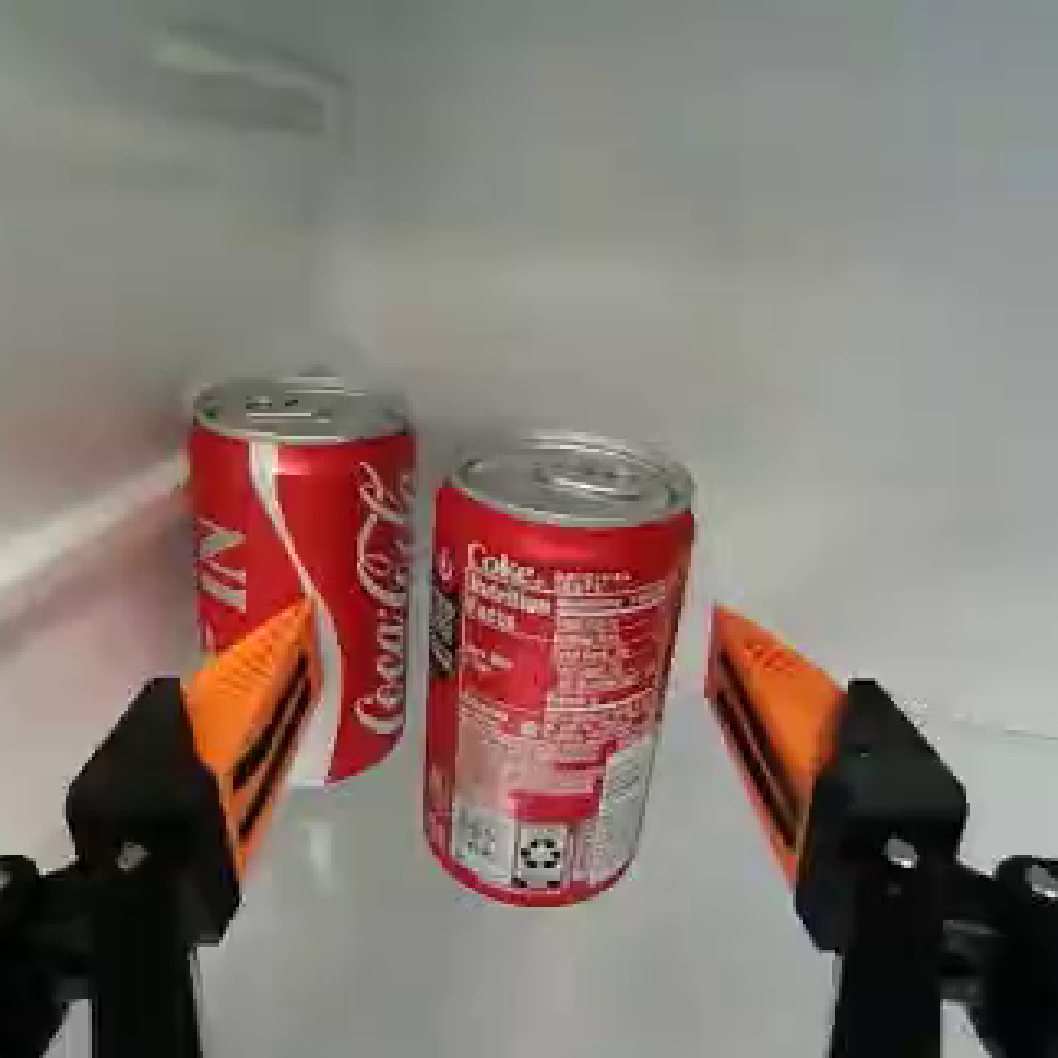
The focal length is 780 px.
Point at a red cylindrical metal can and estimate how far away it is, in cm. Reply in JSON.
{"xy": [565, 529], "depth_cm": 15.4}
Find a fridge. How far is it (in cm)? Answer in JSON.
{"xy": [951, 109], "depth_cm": 22.6}
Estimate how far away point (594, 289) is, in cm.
26.3
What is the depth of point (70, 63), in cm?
15.5
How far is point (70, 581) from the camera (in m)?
0.176
